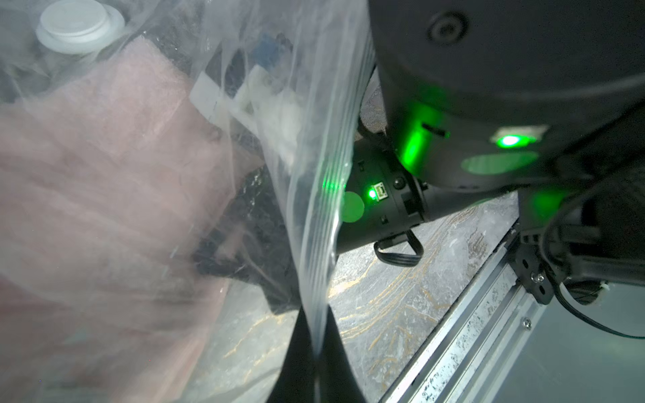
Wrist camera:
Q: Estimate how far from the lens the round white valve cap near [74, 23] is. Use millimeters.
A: around 157 mm
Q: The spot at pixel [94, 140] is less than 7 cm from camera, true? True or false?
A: false
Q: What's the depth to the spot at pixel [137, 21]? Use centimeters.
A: around 17.6 cm
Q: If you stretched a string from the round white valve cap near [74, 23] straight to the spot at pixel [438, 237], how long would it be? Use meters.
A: around 0.348 m
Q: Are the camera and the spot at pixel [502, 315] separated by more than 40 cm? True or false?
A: false
